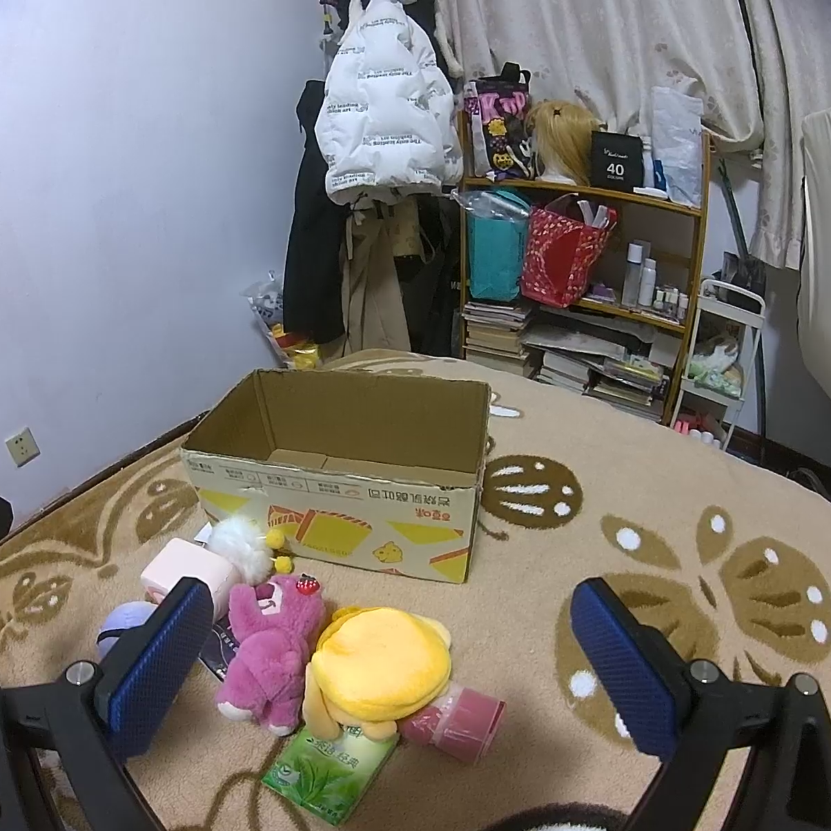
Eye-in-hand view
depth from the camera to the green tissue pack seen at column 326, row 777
Approx. 0.193 m
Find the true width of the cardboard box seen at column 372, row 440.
Approx. 0.180 m
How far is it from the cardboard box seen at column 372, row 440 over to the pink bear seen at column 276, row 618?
Approx. 0.230 m
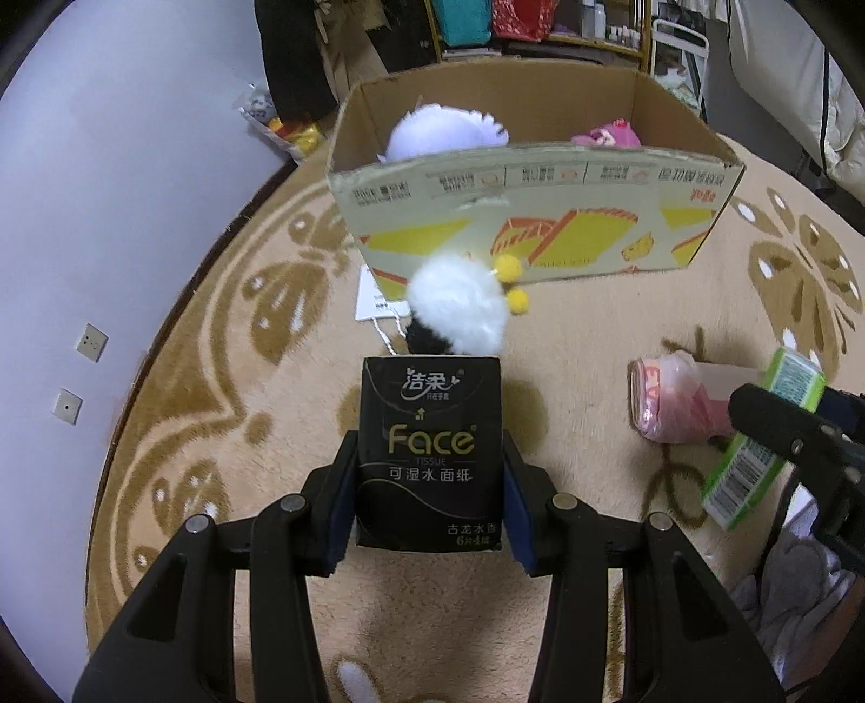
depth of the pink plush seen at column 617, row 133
Approx. 0.197 m
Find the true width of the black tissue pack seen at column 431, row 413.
Approx. 0.045 m
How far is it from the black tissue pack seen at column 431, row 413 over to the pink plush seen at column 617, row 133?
Approx. 0.270 m
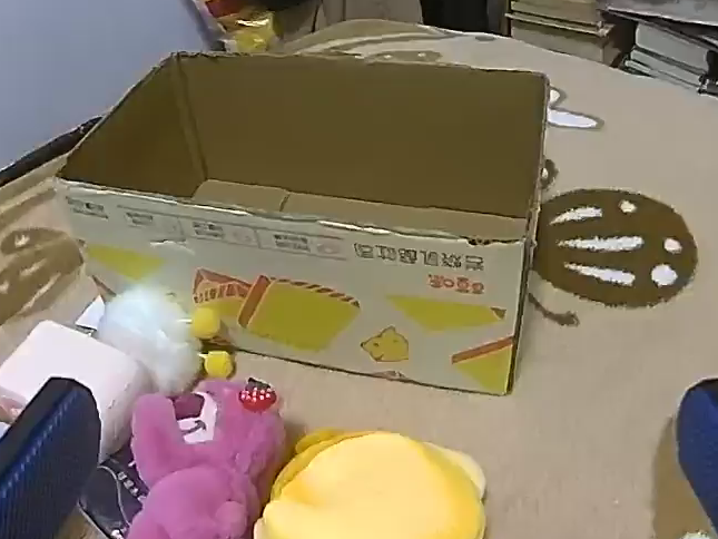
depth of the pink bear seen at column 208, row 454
Approx. 0.263 m
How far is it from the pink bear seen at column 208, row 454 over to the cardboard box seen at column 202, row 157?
Approx. 0.261 m
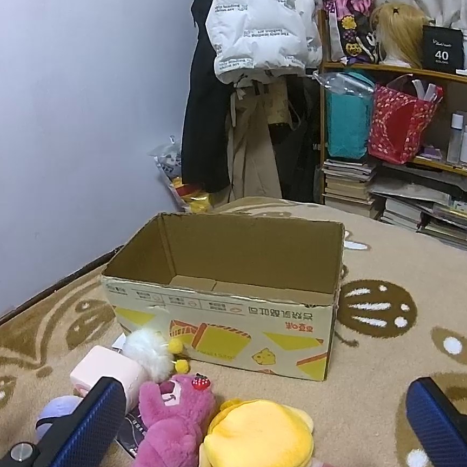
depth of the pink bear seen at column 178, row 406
Approx. 0.261 m
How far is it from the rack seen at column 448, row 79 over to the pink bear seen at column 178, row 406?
Approx. 1.167 m
